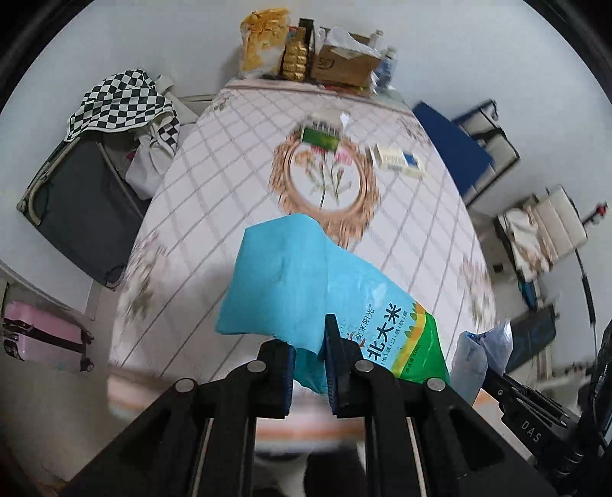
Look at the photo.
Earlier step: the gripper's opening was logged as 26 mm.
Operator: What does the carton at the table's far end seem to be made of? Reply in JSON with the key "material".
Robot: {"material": "cardboard"}
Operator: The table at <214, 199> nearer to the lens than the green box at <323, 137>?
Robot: yes
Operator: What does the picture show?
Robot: A black gripper is at a table with a patterned cover, with a turquoise and green bag in front of it.
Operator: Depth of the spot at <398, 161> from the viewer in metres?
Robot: 0.547
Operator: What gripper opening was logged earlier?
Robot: The logged gripper opening was 26 mm.
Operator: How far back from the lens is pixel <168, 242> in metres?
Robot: 0.368
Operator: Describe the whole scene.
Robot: A table with a pale, diamond-patterned cover stands in a room with white walls, with a bag, small packages and a cardboard box on it. Chairs and a pink suitcase are around it. Black gripper fingers reach in from the bottom, and another gripper is at the right.
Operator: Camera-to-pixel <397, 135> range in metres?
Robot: 0.617
